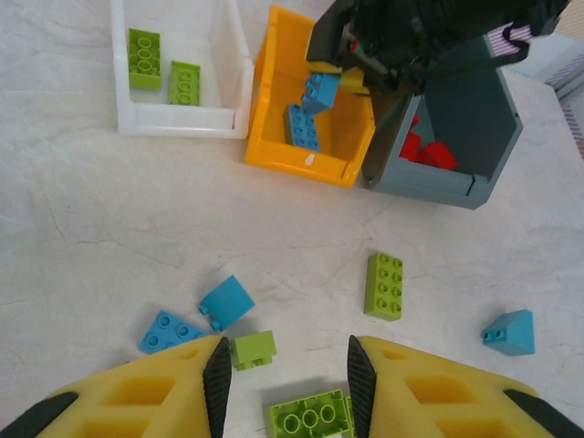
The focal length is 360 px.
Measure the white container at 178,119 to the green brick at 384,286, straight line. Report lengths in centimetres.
Somewhere around 25.7 cm.

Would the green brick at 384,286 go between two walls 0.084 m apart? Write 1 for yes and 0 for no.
1

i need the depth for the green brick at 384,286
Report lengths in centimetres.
About 35.8 cm from the camera.

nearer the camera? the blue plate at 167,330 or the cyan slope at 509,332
The blue plate.

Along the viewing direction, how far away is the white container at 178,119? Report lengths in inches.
Around 13.2 in.

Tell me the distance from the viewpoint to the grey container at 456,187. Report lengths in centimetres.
Maybe 41.2 cm.

